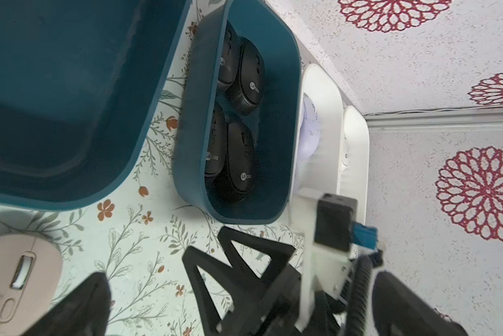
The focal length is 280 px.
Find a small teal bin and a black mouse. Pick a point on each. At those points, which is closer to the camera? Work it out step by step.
Small teal bin: at (271, 122), depth ≈ 40.8 cm
Black mouse: at (235, 183), depth ≈ 34.5 cm
Compare the depths: 34.5 < 40.8
Answer: black mouse
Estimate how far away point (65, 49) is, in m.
0.236
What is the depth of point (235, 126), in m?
0.364
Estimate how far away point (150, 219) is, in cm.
28.3
